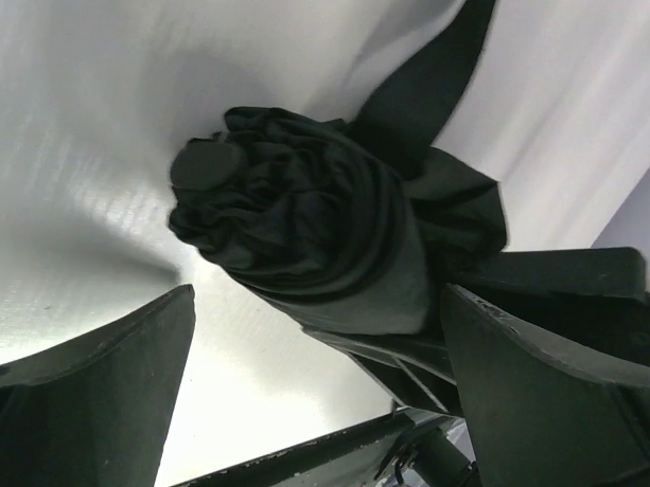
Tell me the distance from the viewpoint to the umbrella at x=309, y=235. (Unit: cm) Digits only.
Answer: 10.8
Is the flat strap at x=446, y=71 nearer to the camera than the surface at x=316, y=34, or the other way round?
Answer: surface at x=316, y=34
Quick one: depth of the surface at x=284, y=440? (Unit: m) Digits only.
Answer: 0.290
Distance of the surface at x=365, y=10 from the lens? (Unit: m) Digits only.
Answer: 0.146
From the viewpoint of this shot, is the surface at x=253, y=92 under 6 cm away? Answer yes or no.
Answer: no
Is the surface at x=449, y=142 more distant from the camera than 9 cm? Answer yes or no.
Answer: yes
